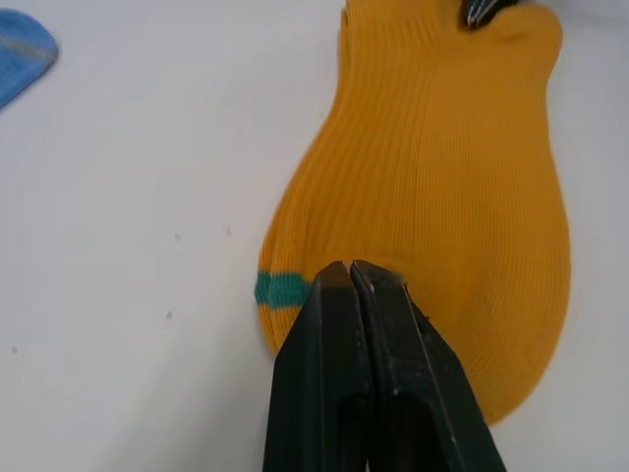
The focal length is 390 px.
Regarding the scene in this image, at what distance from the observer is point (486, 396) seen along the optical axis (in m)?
0.088

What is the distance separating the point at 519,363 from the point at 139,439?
0.304ft

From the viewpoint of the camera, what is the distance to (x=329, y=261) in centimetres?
10.7

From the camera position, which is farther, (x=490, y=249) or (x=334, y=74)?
(x=334, y=74)

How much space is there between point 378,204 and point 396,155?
0.068ft

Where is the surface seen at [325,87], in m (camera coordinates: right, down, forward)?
(0.005, -0.061, 0.165)

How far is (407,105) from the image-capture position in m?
0.142

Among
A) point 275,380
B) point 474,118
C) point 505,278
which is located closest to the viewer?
point 275,380

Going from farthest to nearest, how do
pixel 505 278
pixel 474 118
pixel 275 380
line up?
pixel 474 118 → pixel 505 278 → pixel 275 380

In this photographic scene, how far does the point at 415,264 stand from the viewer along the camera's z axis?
0.357ft

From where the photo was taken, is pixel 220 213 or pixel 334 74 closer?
pixel 220 213

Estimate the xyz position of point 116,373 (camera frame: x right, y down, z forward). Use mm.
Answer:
(-53, 38, 105)

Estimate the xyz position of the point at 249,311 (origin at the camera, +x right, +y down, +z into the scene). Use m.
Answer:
(-0.017, 0.021, 0.106)

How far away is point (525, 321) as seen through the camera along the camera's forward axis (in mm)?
94

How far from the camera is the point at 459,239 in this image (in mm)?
111

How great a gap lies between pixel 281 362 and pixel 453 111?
0.369ft

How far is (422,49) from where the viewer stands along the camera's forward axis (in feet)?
0.530

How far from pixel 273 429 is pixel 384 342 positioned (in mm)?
21

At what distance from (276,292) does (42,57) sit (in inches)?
8.16

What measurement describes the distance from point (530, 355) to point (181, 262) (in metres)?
0.098

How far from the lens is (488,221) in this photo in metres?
0.112

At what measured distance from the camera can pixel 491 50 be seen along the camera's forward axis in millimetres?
161
